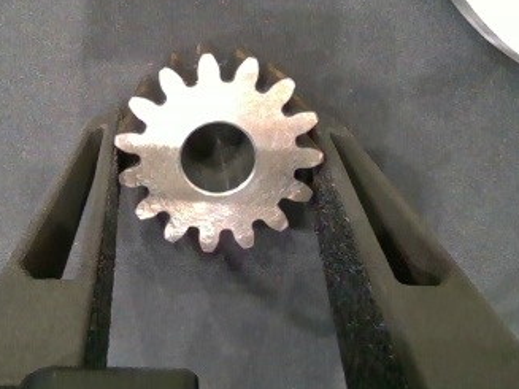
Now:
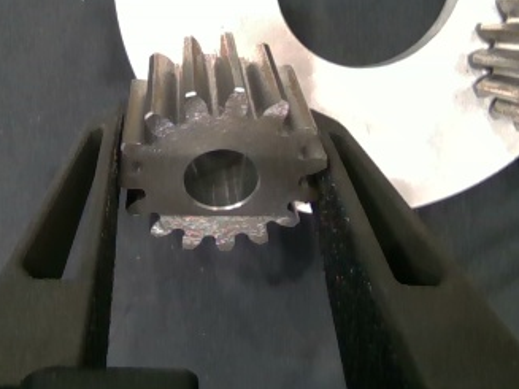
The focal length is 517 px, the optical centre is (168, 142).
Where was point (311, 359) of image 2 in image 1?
[482, 265]
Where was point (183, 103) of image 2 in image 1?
moved
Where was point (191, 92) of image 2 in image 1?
moved
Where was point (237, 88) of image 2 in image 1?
moved
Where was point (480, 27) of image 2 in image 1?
out of view
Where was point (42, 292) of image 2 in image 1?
on the gripper
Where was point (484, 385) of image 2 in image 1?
on the gripper
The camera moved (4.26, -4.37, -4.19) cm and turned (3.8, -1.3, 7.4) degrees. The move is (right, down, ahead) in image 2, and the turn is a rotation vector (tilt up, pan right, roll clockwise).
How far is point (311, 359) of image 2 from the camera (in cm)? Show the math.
Match in image 1: (482, 265)
Lens distortion: small
Corrected for the turn = (482, 265) rotated by (-3.8, 1.3, -7.4) degrees = (519, 260)
Parallax in x = 519 - 311 = 208 px
Pixels from centre = 519 - 168 = 351 px
Depth = (focal length * move right - pixels from centre * move ahead) / parallax = (517 * 4.26 - 351 * (-4.19)) / 208 = (2202.42 - (-1470.69)) / 208 = 3673.11 / 208 = 17.7 cm
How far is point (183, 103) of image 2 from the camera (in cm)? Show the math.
Match in image 1: it moved, so can't triangulate
Estimated depth: about 10.0 cm
